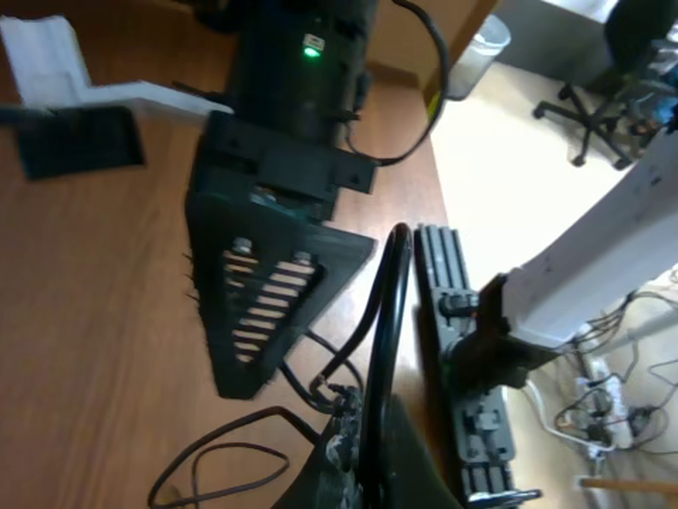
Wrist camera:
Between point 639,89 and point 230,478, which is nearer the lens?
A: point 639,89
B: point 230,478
B
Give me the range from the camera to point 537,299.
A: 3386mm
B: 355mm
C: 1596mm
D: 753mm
B
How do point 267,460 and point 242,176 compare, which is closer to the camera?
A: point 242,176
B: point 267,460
A
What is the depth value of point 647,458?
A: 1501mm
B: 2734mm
A
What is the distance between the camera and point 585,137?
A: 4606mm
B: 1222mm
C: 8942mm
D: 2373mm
D
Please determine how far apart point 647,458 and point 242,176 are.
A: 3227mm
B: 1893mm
B
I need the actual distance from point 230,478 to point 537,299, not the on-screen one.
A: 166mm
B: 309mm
B
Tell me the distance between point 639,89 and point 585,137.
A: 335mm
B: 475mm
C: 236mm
A
